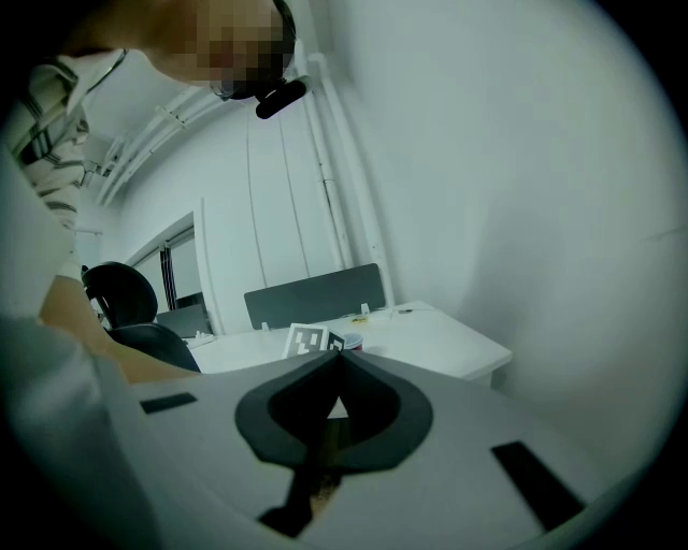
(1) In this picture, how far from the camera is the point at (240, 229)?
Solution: About 102.2 centimeters.
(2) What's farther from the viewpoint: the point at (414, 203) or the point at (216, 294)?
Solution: The point at (216, 294).
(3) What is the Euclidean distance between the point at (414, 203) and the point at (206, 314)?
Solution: About 159.7 centimeters.
